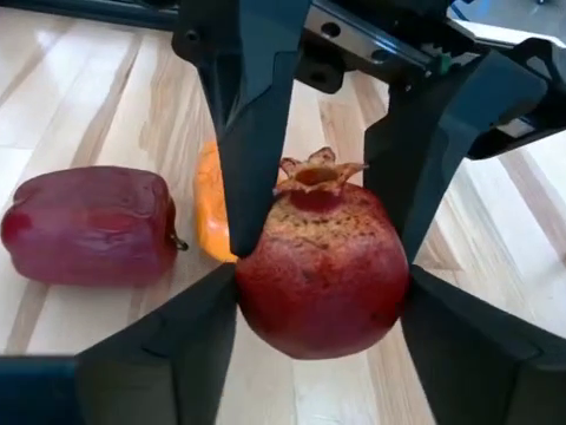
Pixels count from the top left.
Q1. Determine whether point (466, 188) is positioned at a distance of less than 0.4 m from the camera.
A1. yes

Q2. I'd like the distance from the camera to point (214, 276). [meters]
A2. roughly 0.095 m

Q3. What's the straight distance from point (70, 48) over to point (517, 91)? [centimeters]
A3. roughly 38.4 cm

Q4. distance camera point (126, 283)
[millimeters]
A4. roughly 197 mm

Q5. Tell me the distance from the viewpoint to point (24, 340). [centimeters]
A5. roughly 18.5 cm

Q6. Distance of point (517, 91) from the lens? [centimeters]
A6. roughly 11.4 cm

